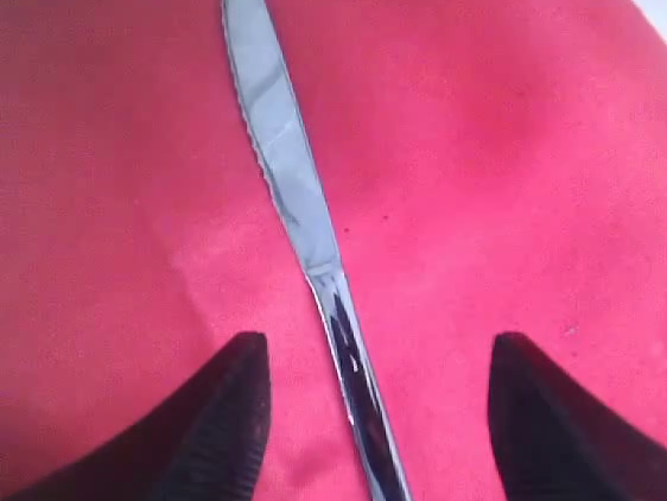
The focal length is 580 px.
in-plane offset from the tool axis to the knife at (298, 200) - 2 cm left / 2 cm up
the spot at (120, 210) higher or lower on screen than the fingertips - higher
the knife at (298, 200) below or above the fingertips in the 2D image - above
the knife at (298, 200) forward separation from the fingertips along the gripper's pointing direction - 6 cm
